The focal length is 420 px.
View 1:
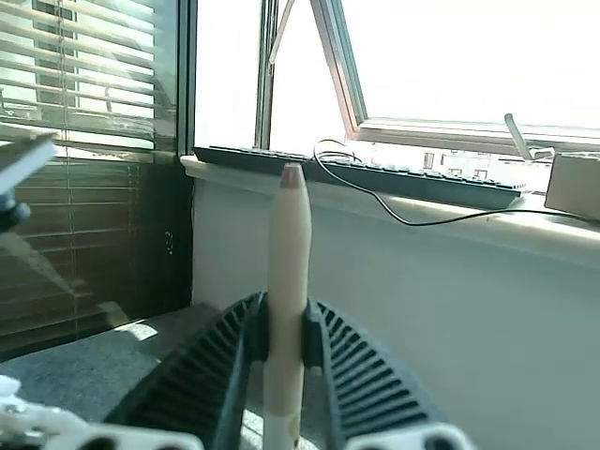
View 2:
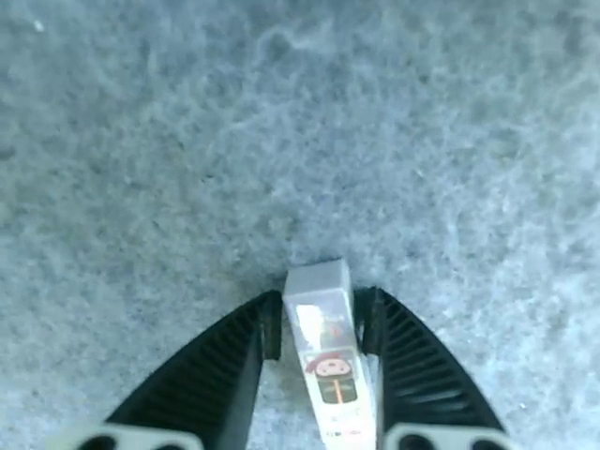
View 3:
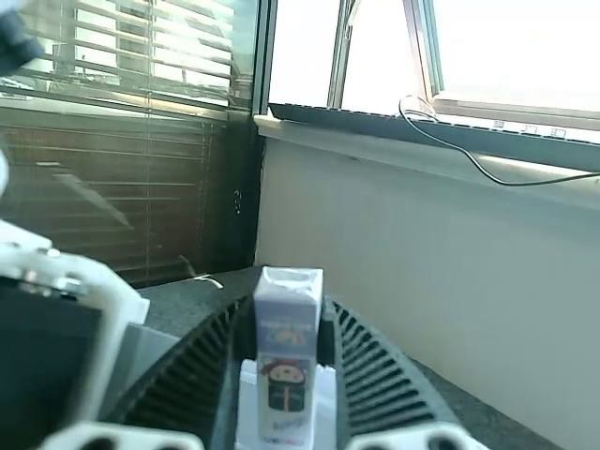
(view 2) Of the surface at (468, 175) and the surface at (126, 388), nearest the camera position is the surface at (468, 175).
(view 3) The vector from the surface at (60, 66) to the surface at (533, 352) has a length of 634 mm.
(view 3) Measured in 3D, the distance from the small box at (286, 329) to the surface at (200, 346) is 25 mm.
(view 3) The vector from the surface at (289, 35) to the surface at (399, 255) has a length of 407 mm.
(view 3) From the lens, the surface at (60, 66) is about 523 mm away.
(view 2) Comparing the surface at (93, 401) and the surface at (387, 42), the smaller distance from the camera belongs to the surface at (387, 42).
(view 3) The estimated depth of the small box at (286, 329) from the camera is 116 mm.
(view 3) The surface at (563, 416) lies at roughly 417 mm from the camera.
